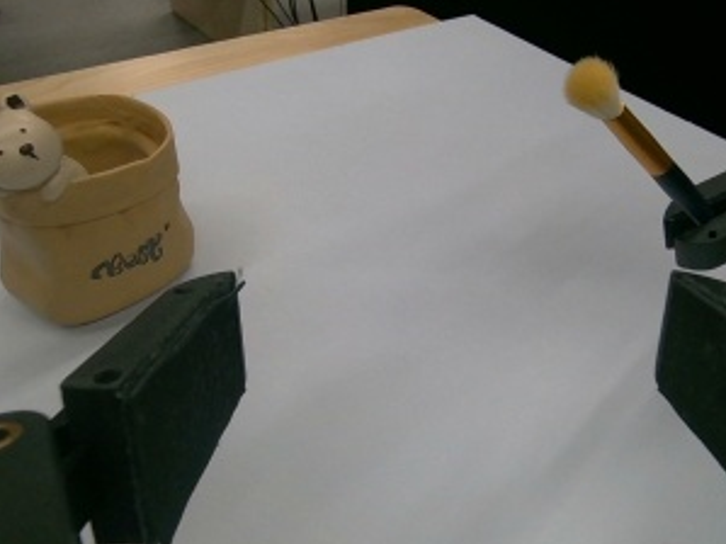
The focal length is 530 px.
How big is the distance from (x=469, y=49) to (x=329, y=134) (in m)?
0.238

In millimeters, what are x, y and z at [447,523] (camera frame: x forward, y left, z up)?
(200, -33, -97)

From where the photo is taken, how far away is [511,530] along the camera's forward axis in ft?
0.657

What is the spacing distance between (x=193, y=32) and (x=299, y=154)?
1.781 metres

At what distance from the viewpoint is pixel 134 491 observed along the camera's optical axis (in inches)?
2.62

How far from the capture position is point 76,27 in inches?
70.87

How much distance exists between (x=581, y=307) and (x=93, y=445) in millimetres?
274

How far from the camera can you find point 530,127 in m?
0.432

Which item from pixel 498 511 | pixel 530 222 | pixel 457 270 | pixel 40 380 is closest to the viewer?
pixel 498 511

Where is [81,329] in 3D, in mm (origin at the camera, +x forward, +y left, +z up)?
(248, 129, -26)

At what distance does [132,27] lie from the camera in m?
1.850

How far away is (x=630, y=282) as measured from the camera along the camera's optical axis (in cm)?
30.8

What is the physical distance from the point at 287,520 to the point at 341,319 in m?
0.099

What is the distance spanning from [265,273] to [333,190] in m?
0.084

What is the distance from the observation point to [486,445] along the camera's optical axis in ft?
0.739

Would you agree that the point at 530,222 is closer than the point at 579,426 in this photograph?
No

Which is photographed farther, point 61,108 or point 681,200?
point 61,108

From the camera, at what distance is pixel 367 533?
19.6 cm

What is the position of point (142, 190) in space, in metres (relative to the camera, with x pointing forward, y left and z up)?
(0.224, 0.092, 0.034)

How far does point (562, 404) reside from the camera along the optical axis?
0.798 feet

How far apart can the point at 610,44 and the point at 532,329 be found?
1.035 meters

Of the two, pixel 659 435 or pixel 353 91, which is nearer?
pixel 659 435

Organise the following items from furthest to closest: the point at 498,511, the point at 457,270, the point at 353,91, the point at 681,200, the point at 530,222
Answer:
the point at 353,91 → the point at 530,222 → the point at 457,270 → the point at 498,511 → the point at 681,200
